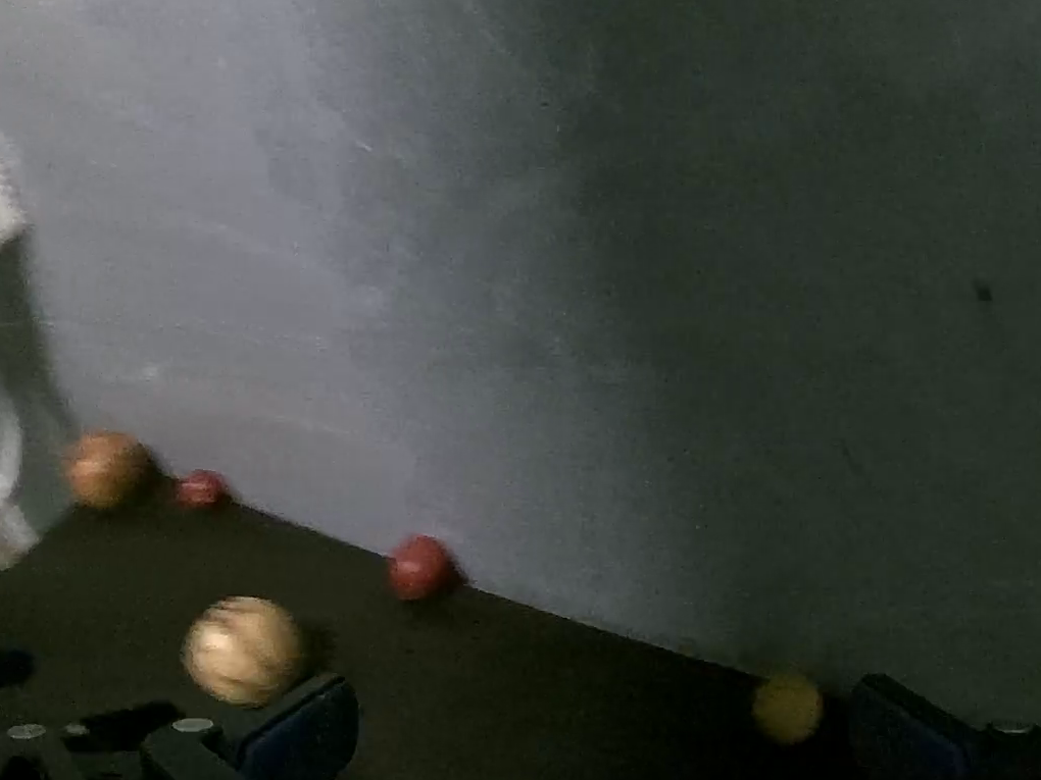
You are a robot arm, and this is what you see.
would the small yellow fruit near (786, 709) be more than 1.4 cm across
Yes
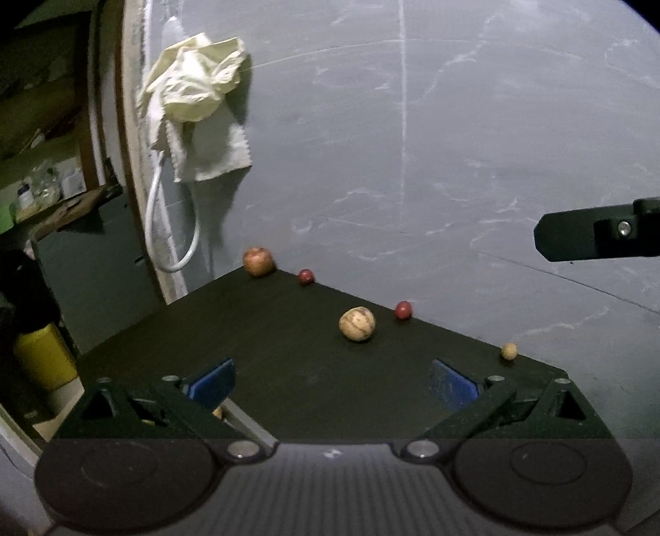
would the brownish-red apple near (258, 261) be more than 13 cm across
No
